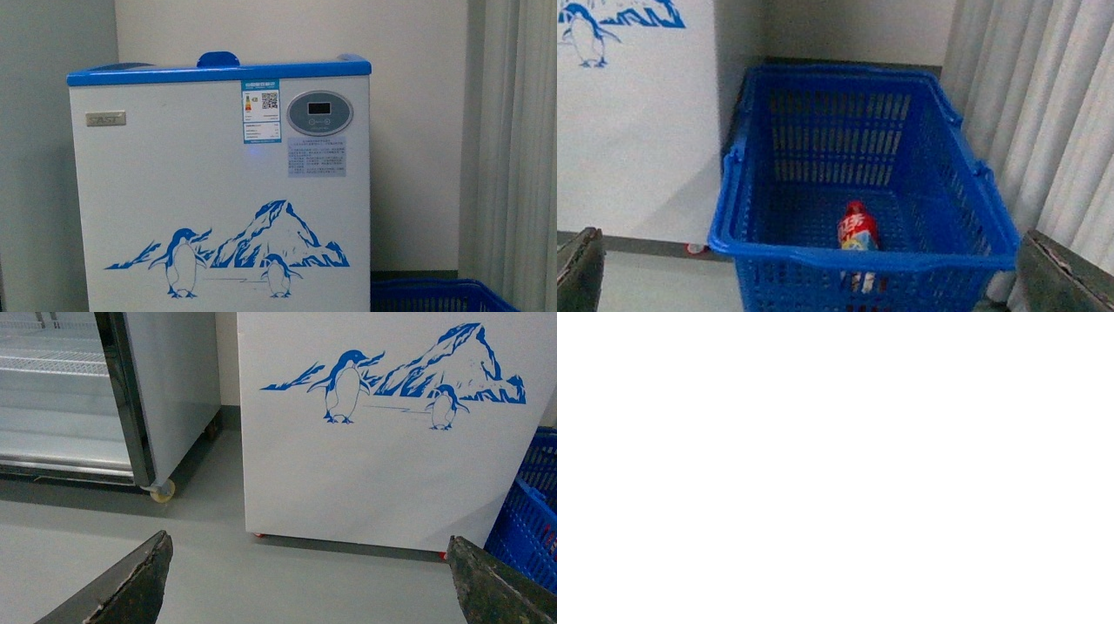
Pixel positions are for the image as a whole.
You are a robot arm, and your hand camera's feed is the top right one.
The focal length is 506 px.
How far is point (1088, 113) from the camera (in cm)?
53.6
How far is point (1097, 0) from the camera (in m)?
0.506
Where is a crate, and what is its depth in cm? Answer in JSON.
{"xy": [790, 311], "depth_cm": 64.0}
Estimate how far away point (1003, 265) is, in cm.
52.2
